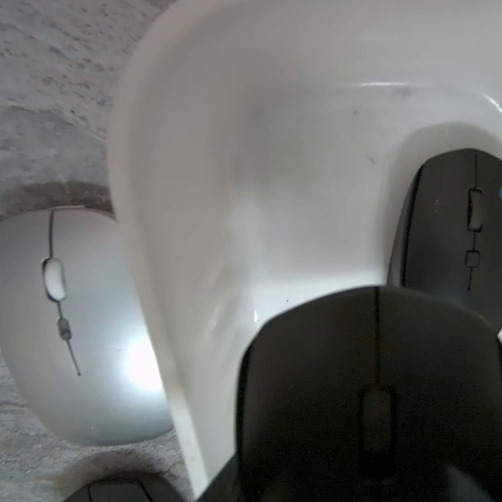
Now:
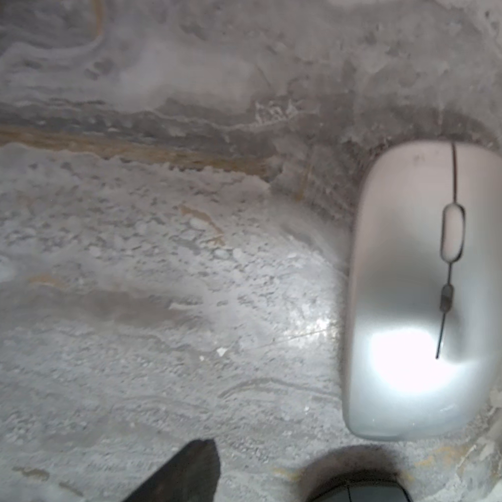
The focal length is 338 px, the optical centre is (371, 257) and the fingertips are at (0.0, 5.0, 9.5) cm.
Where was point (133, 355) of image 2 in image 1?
out of view
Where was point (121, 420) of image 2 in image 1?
out of view
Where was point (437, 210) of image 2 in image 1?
[38, 264]
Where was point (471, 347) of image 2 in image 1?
[108, 364]
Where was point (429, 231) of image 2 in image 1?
[36, 280]
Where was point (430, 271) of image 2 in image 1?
[46, 310]
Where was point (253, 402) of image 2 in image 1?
out of view
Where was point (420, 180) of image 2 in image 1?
[21, 243]
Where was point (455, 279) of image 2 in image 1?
[66, 314]
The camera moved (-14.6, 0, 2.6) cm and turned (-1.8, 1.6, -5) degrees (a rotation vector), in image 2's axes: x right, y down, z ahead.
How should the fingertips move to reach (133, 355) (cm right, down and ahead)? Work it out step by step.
Same point in image 1: out of view, so can't triangulate
Estimated depth ~ 11.8 cm
Right of the camera ~ -8.3 cm
Down from the camera ~ 3.2 cm
Offset = (right, down, depth) - fingertips = (-8.3, 3.2, 11.8) - (0.0, 5.0, 9.5) = (-8.3, -1.8, 2.3) cm
If I closed now, would that point be between the fingertips? no
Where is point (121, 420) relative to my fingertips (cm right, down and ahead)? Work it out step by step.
Same point in image 1: out of view, so can't triangulate
Estimated depth ~ 12.6 cm
Right of the camera ~ -9.4 cm
Down from the camera ~ 5.7 cm
Offset = (right, down, depth) - fingertips = (-9.4, 5.7, 12.6) - (0.0, 5.0, 9.5) = (-9.4, 0.7, 3.1) cm
If I closed now, would that point be between the fingertips? no
